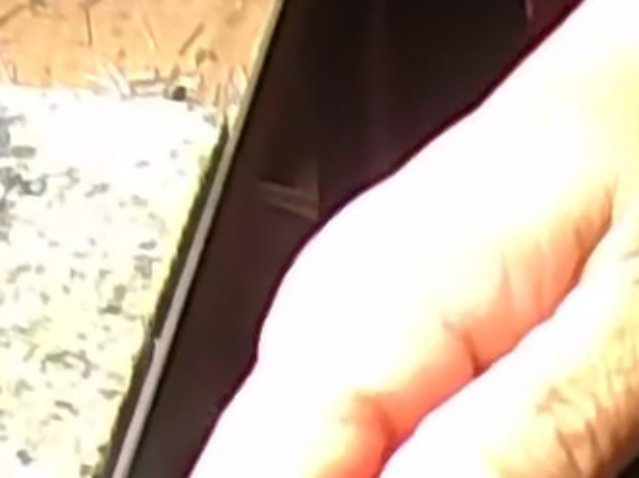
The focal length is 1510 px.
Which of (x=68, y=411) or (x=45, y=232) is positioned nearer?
(x=68, y=411)

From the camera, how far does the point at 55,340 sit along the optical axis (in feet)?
1.276

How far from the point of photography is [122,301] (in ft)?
1.314

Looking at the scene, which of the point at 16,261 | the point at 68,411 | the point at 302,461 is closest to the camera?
the point at 302,461

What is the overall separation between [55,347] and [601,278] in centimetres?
22.6

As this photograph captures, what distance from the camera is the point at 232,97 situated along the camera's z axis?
0.510 meters

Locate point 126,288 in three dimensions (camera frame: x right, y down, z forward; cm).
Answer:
(-5.2, 1.3, 40.5)

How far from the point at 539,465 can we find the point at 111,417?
0.213 metres

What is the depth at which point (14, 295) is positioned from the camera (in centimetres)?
40.3

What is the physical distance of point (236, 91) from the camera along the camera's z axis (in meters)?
0.514

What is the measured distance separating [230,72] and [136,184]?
102mm

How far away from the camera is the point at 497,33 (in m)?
0.645

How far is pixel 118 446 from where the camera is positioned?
36.6 cm

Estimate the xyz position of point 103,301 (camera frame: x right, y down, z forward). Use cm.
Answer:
(-5.8, 1.7, 40.1)

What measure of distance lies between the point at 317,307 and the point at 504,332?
26mm

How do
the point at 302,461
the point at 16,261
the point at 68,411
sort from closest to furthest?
the point at 302,461 → the point at 68,411 → the point at 16,261

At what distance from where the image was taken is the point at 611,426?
0.177m

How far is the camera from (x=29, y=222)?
427 millimetres

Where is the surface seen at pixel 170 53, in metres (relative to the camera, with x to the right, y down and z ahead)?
(-0.053, -0.066, 0.535)

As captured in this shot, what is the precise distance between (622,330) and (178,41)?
378 mm

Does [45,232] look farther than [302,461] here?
Yes

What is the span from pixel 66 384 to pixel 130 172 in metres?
0.087
